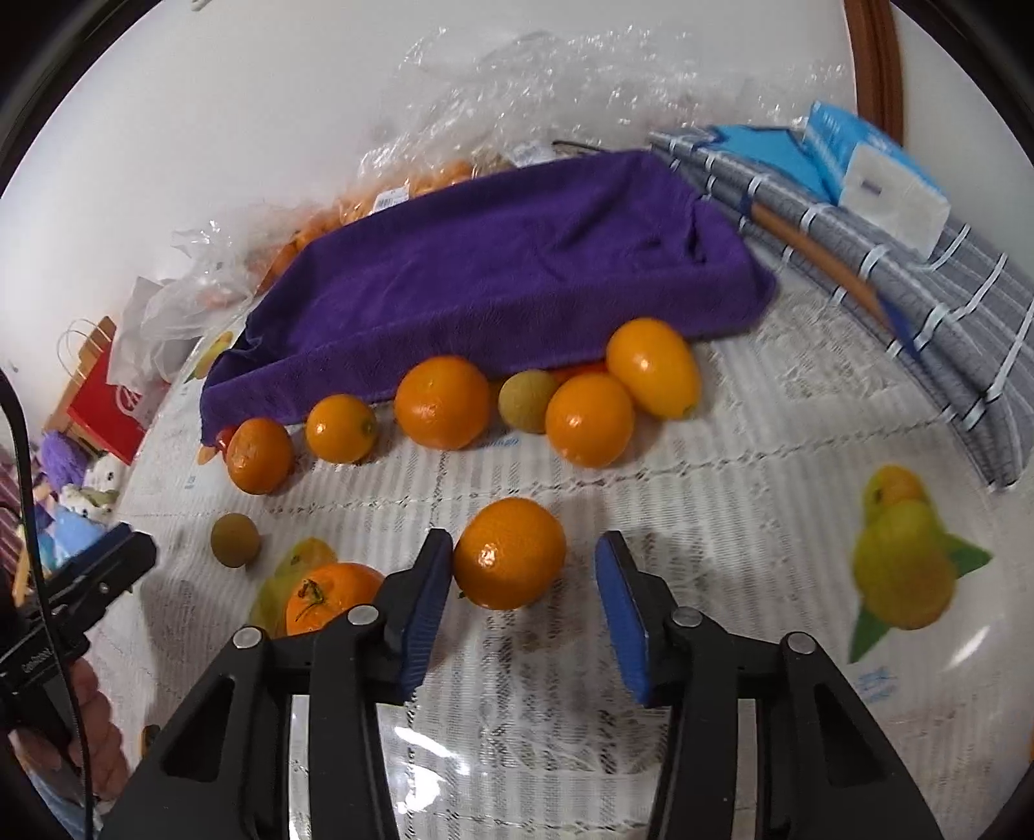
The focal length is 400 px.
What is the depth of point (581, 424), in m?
0.13
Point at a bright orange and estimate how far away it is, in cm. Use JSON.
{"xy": [511, 549], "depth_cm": 10.3}
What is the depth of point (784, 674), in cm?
5.4
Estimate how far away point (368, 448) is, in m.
0.17
